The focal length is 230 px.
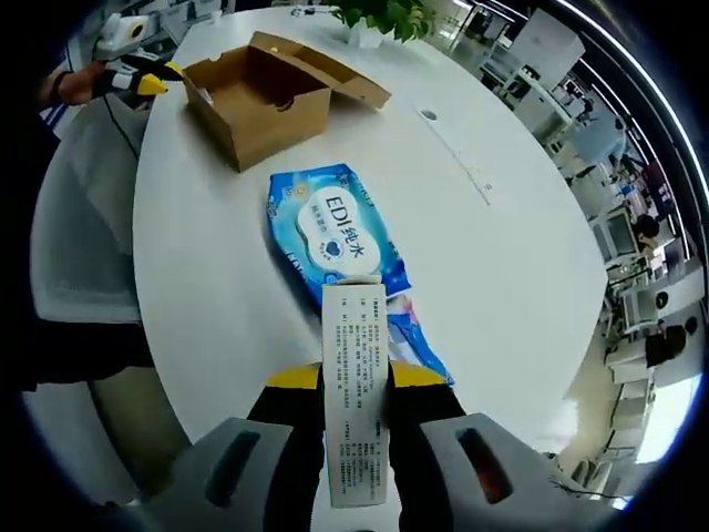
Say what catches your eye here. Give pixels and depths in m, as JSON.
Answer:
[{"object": "white printed label strip", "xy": [355, 421], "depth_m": 0.084}, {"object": "blue soft pack", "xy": [332, 233], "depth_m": 0.241}]

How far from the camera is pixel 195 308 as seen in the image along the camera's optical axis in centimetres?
21.6

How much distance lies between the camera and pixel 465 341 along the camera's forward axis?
0.275 meters

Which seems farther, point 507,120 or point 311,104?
point 507,120

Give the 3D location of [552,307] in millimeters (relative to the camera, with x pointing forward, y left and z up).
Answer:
(338, -394, -91)

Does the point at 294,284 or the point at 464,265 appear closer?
the point at 294,284

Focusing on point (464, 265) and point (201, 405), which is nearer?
point (201, 405)

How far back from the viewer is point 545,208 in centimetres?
44.0

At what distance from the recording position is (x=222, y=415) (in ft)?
0.602

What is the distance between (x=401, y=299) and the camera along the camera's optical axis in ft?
0.777

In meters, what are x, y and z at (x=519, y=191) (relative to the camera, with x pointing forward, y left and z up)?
(0.424, -0.377, 0.163)

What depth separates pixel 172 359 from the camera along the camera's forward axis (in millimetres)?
188

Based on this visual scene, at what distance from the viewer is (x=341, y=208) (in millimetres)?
253

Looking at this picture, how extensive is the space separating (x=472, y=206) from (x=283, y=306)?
0.336 metres

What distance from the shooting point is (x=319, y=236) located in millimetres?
235

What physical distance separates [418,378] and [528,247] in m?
0.430

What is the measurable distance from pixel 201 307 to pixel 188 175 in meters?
0.200

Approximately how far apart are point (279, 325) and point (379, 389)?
17.2cm
